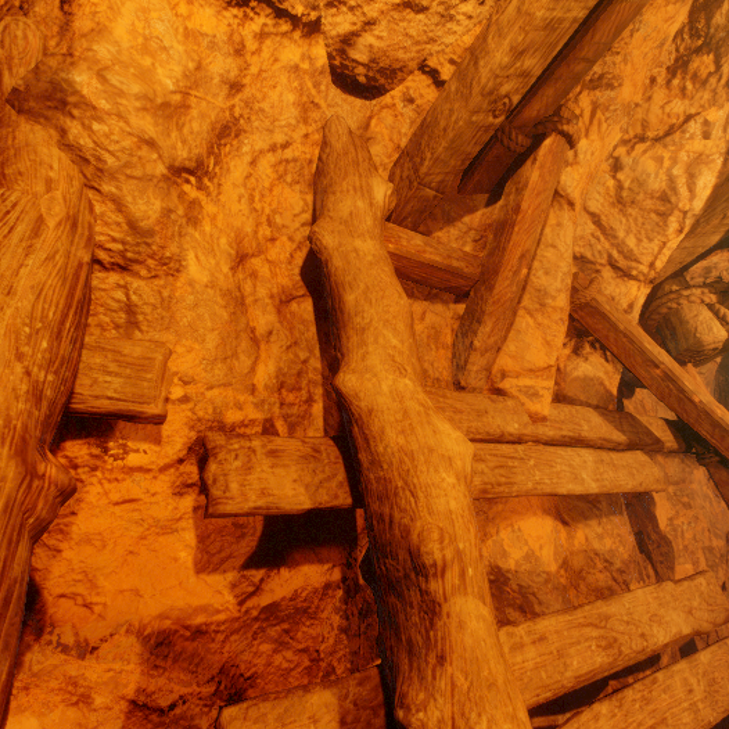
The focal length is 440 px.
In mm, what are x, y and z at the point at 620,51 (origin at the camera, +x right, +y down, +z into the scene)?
(1133, -1378, 1926)

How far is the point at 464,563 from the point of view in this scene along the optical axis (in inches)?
45.0

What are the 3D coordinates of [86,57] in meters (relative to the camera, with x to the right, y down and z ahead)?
(-0.80, -0.89, 1.36)

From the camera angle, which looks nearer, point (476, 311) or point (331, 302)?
point (331, 302)

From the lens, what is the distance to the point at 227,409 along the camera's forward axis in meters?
1.53

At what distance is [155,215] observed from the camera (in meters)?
1.43

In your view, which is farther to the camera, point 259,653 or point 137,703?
point 259,653

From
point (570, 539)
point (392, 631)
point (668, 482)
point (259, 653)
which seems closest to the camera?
point (392, 631)

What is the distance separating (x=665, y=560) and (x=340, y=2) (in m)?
3.83

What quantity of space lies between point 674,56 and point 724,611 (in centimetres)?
284

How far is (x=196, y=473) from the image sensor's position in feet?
4.76

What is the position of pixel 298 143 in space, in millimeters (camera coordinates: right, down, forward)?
(-285, -974, 1999)

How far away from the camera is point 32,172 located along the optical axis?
1179 millimetres

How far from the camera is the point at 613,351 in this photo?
2.54 m

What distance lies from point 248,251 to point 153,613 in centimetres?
130

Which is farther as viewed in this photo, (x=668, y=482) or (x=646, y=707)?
(x=668, y=482)

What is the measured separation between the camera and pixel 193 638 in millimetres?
1337

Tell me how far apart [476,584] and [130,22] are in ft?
6.38

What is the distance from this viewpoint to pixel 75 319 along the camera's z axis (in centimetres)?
114

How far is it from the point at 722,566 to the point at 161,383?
13.5 feet

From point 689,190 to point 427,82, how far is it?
5.53ft

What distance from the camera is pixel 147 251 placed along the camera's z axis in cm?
141

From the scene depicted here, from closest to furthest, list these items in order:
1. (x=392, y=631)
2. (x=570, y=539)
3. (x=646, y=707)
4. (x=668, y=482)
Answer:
(x=392, y=631), (x=646, y=707), (x=570, y=539), (x=668, y=482)
